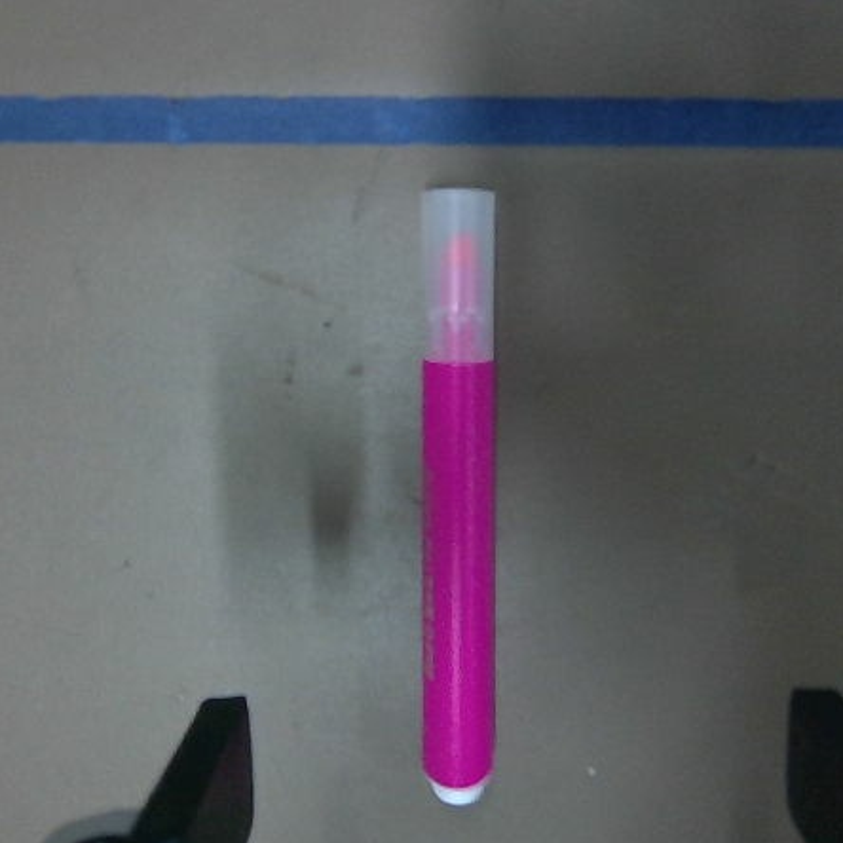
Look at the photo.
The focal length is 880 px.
What's the offset between my fingertips and the pen at x=460, y=545, per axis of my own frame (centimeters)?
=> left 1.0 centimeters, up 2.5 centimeters, forward 2.2 centimeters
